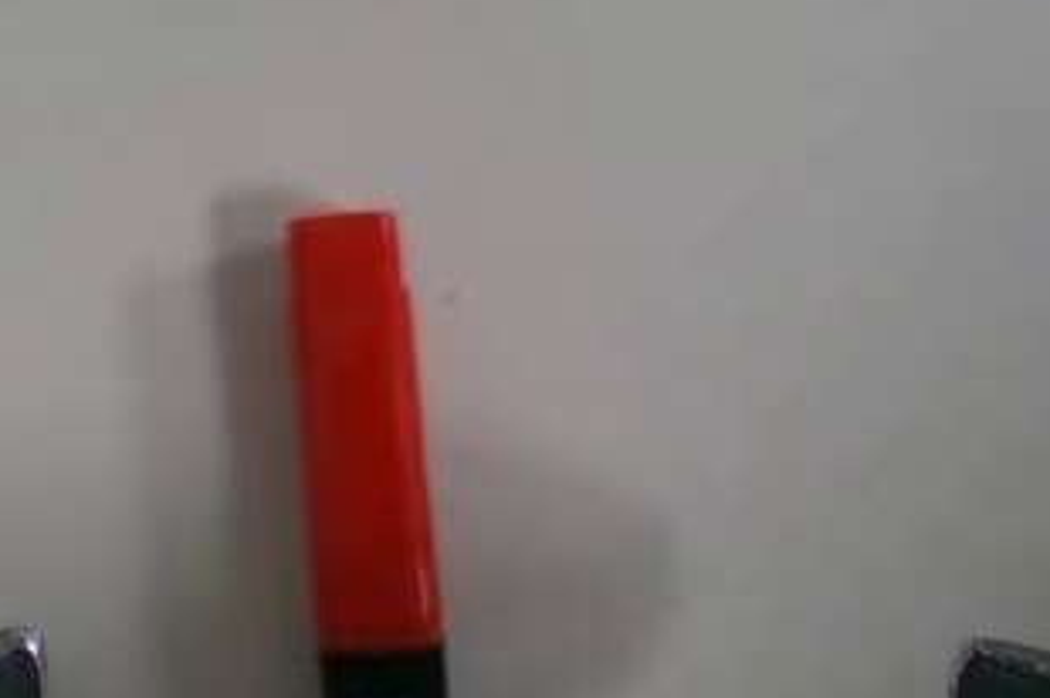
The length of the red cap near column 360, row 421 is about 0.036 m.
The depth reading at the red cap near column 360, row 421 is 0.108 m.
